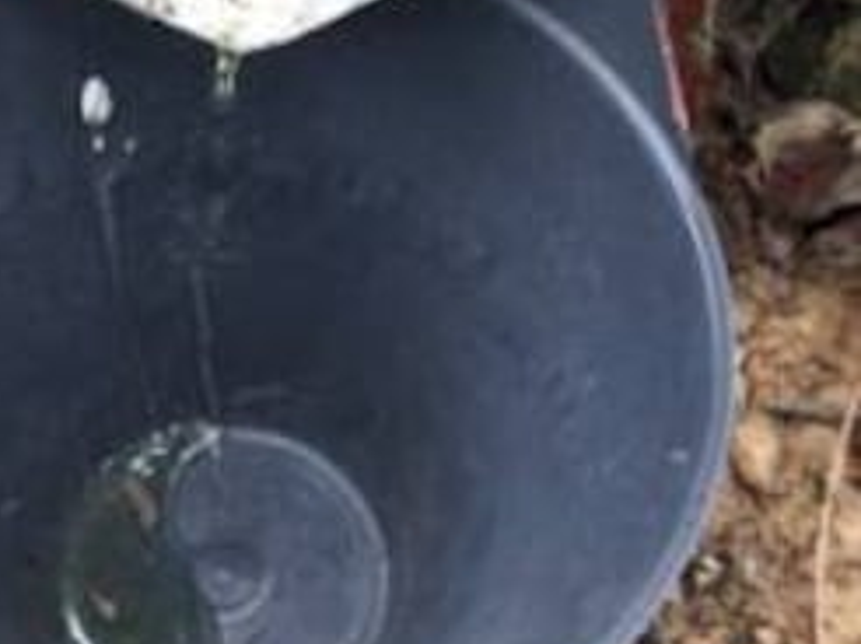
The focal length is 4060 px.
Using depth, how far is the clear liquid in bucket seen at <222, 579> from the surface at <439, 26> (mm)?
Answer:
152
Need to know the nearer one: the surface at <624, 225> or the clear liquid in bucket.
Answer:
surface at <624, 225>
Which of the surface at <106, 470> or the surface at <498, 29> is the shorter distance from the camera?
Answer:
surface at <498, 29>
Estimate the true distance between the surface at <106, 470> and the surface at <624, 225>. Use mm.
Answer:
151
